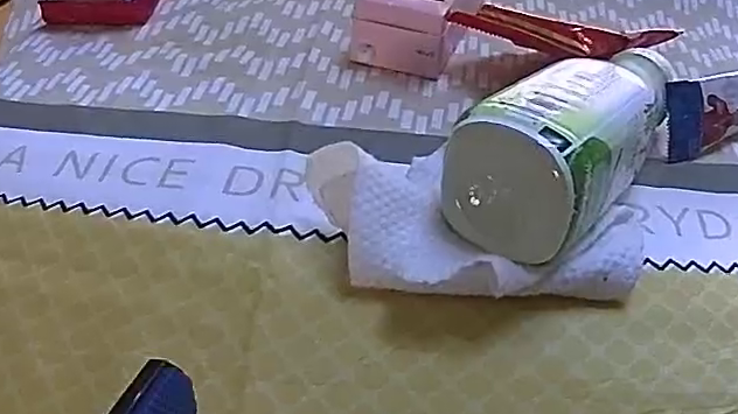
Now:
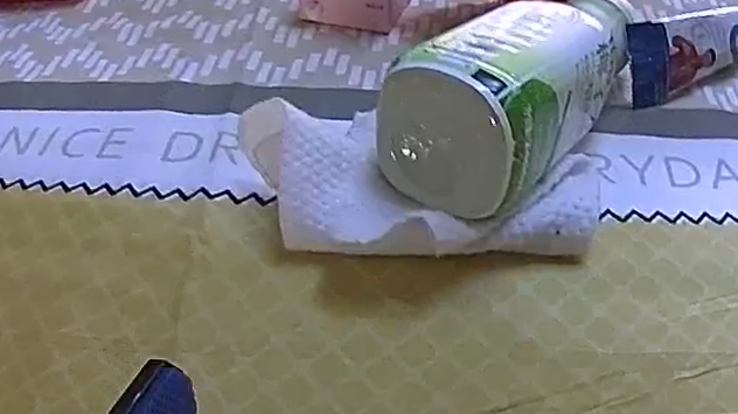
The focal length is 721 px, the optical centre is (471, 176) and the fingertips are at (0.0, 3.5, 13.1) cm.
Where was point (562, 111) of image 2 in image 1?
[614, 166]
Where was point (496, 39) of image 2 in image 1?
[556, 96]
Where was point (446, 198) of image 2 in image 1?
[507, 245]
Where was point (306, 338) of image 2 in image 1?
[372, 371]
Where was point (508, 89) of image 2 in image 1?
[572, 146]
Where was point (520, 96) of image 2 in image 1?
[581, 153]
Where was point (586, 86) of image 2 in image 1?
[634, 143]
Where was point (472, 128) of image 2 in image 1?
[536, 181]
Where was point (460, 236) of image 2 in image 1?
[518, 280]
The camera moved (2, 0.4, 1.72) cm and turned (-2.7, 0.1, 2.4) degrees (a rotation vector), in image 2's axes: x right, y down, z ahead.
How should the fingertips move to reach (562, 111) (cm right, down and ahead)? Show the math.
Match in image 1: (614, 166)
Lens distortion: small
With the camera's turn undone = (614, 166) rotated by (2.7, -0.1, -2.4) degrees = (612, 126)
Disparity in x = 612 - 562 = 50 px
Pixels from centre = 612 - 471 = 141 px
Depth = (focal length · move right - pixels from centre · move ahead) / disparity = (721 · 2 - 141 · 1.72) / 50 = (1442 - 242.52) / 50 = 1199.48 / 50 = 24.0 cm
Right of the camera = (x - centre x) · depth / focal length = (562 - 471) · 24.0 / 721 = 3.0 cm
Down from the camera = (y - centre y) · depth / focal length = (111 - 176) · 24.0 / 721 = -2.2 cm
Offset = (right, down, depth) - fingertips = (3.0, -2.2, 24.0) - (0.0, 3.5, 13.1) = (3.0, -5.7, 10.9) cm
Would the fingertips close on that exact spot? no
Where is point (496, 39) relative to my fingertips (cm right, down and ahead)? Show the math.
Match in image 1: (556, 96)
Lens distortion: small
With the camera's turn undone = (556, 96) rotated by (2.7, -0.1, -2.4) degrees = (551, 58)
Disparity in x = 551 - 496 = 55 px
Pixels from centre = 551 - 471 = 80 px
Depth = (focal length · move right - pixels from centre · move ahead) / disparity = (721 · 2 - 80 · 1.72) / 55 = (1442 - 137.6) / 55 = 1304.4 / 55 = 23.7 cm
Right of the camera = (x - centre x) · depth / focal length = (496 - 471) · 23.7 / 721 = 0.8 cm
Down from the camera = (y - centre y) · depth / focal length = (39 - 176) · 23.7 / 721 = -4.5 cm
Offset = (right, down, depth) - fingertips = (0.8, -4.5, 23.7) - (0.0, 3.5, 13.1) = (0.8, -8.0, 10.6) cm
Would the fingertips close on that exact spot? no
